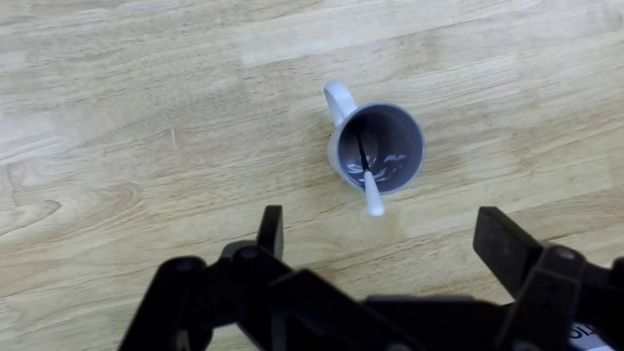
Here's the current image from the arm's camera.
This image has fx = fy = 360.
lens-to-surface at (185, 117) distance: 43.1 cm
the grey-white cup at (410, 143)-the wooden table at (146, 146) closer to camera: the grey-white cup
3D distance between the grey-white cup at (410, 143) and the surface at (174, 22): 30.7 cm
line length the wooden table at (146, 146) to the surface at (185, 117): 5.9 cm
